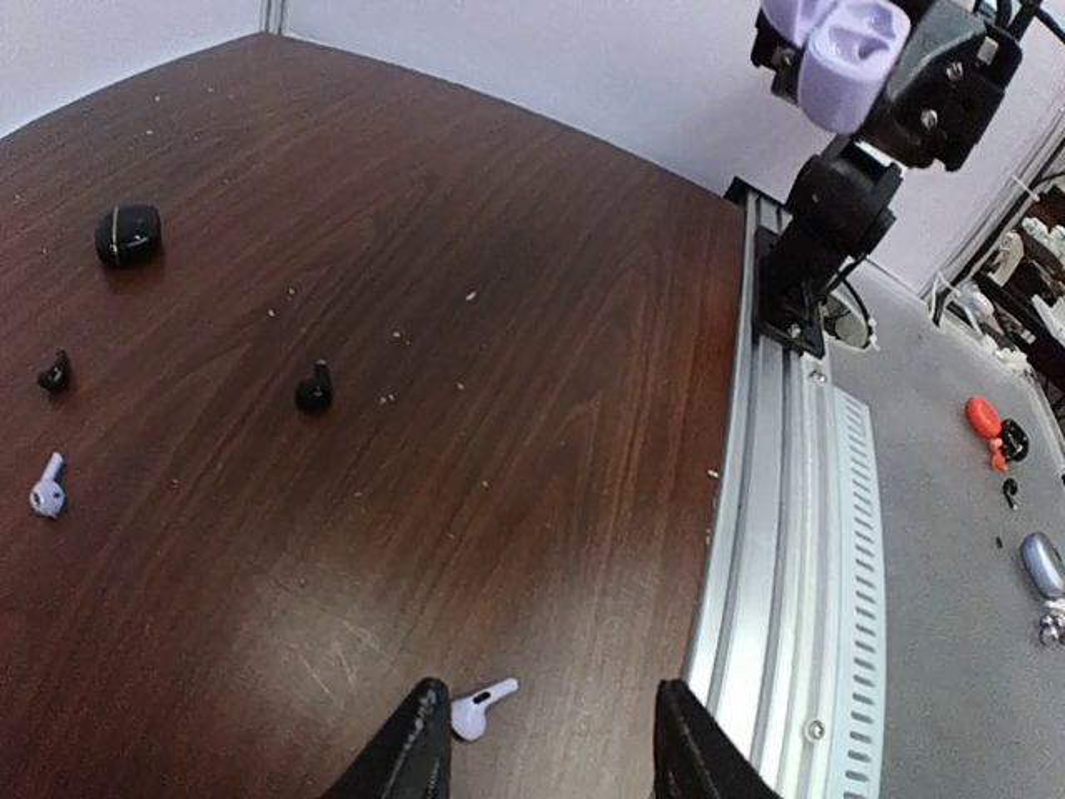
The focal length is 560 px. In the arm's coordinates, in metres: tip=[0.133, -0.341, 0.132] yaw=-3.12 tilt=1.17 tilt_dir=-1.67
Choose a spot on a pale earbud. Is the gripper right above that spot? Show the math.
Pale earbud: pixel (471, 708)
Going straight down, the gripper lands at: (459, 766)
Offset right in the image ~ 0.002 m
Offset up in the image ~ 0.022 m
Image right, in the arm's axes = (cos(yaw), sin(yaw)) = (cos(-3.12), sin(-3.12)) = (-1.000, -0.022)
Image up, in the arm's axes = (-sin(yaw), cos(yaw)) = (0.022, -1.000)
Move = offset right * image right + offset up * image up = 0.002 * (-1.000, -0.022) + 0.022 * (0.022, -1.000) = (-0.002, -0.022) m
Goal = tip + move = (0.133, -0.341) + (-0.002, -0.022) = (0.131, -0.363) m
Length of the move = sqrt((-0.002)**2 + (-0.022)**2) = 0.022 m
Lined up (within 0.02 m)? 0.022 >= 0.02, so no
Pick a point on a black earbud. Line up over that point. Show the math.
Black earbud: pixel (317, 390)
Going straight down, the gripper lands at: (459, 766)
Offset right in the image ~ -0.088 m
Offset up in the image ~ 0.157 m
Image right, in the arm's axes = (cos(yaw), sin(yaw)) = (cos(-3.12), sin(-3.12)) = (-1.000, -0.022)
Image up, in the arm's axes = (-sin(yaw), cos(yaw)) = (0.022, -1.000)
Move = offset right * image right + offset up * image up = -0.088 * (-1.000, -0.022) + 0.157 * (0.022, -1.000) = (0.091, -0.155) m
Goal = tip + move = (0.133, -0.341) + (0.091, -0.155) = (0.224, -0.496) m
Length of the move = sqrt(0.091**2 + (-0.155)**2) = 0.180 m
Already lined up (within 0.02 m)? 0.180 >= 0.02, so no
